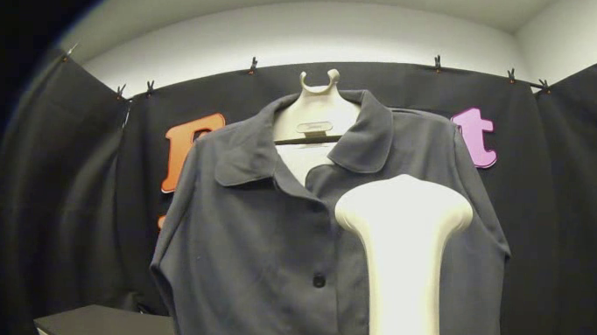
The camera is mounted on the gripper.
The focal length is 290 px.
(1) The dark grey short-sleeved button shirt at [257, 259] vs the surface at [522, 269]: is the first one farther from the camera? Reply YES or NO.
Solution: NO
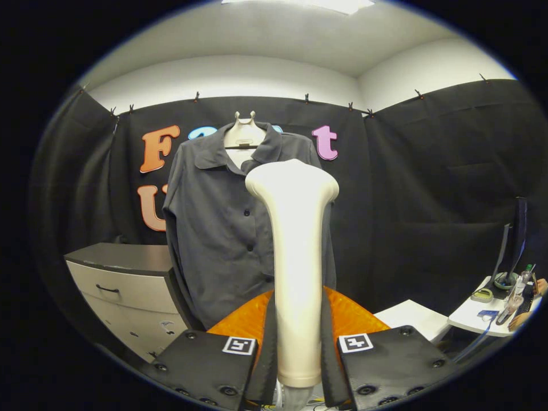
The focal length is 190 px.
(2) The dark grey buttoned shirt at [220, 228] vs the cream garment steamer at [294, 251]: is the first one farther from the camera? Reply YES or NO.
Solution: YES
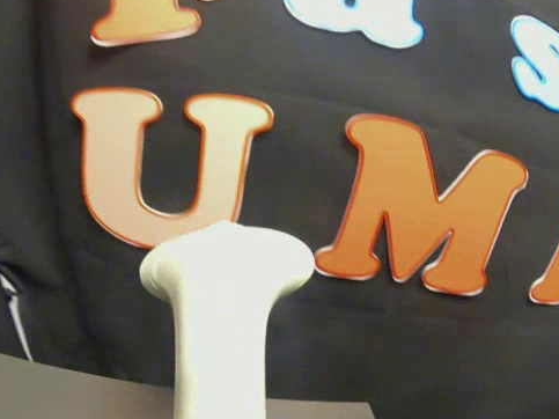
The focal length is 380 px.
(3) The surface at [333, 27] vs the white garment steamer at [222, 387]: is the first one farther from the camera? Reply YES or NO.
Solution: YES
